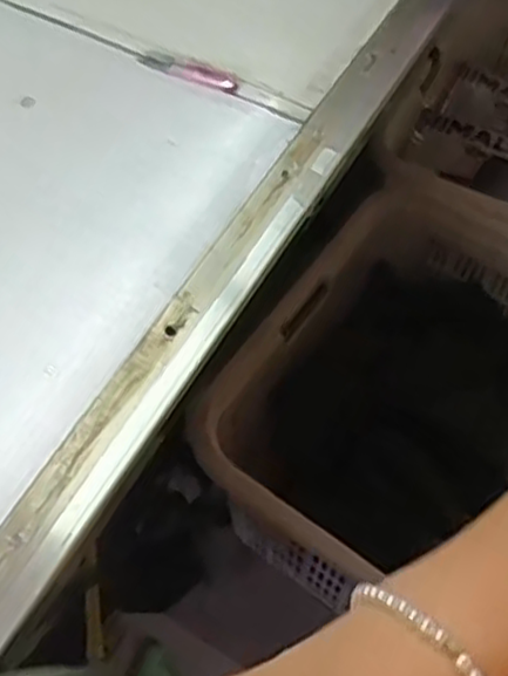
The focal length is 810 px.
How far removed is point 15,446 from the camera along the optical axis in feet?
1.852

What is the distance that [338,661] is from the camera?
9.88 inches

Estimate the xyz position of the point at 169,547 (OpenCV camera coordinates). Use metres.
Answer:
(-0.136, 0.334, 1.326)

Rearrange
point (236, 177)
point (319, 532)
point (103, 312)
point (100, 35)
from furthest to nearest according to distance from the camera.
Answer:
point (319, 532) > point (100, 35) > point (236, 177) > point (103, 312)

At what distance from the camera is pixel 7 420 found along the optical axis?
1.882 feet

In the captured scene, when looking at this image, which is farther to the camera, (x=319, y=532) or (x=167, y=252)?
(x=319, y=532)

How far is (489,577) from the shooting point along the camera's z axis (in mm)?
291

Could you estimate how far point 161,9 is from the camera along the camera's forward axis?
31.79 inches

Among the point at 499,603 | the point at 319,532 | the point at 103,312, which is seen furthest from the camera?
the point at 319,532

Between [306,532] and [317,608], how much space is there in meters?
0.364

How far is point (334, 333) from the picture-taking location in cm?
129.1

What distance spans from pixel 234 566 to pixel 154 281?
796 millimetres

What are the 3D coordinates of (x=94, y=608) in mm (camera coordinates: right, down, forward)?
(-247, 415, 1280)

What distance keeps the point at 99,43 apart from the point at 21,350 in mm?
365

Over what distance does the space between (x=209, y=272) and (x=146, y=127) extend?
16.6 centimetres

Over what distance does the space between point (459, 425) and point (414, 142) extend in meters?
0.494

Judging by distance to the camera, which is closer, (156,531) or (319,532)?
(319,532)

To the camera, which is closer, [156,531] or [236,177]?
[236,177]

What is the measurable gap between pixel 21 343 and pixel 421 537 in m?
0.776

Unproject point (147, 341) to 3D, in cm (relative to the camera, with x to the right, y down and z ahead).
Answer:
(-8.1, 0.2, 61.2)

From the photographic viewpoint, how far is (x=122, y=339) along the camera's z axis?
0.622 meters

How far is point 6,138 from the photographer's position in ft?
2.341

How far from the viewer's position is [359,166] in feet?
4.593
